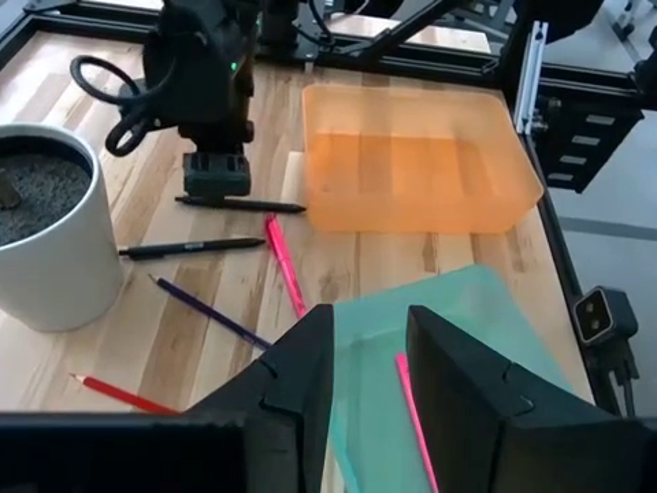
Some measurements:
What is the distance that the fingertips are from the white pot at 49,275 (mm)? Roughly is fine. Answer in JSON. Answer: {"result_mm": 303}
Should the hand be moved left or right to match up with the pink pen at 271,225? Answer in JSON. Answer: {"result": "left"}
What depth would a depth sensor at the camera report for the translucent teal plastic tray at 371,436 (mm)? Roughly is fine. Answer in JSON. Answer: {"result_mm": 366}
